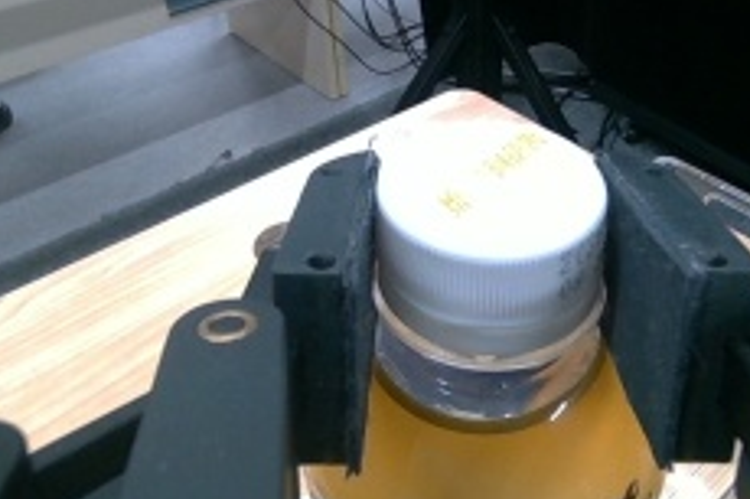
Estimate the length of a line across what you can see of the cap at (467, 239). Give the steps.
True span ≈ 2.6 cm
Edge pixels: (379, 239), (601, 239)
Apparent span = 601 - 379 = 222 px
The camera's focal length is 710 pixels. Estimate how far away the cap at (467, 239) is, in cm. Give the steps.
Depth = focal length * true span / apparent span = 710 * 2.6 / 222 = 8.3 cm
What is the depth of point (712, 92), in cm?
142.3
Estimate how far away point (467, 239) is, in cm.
8.0
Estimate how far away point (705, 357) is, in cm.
7.1
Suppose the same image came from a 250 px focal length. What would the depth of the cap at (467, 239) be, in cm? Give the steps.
Depth = focal length * true span / apparent span = 250 * 2.6 / 222 = 2.9 cm
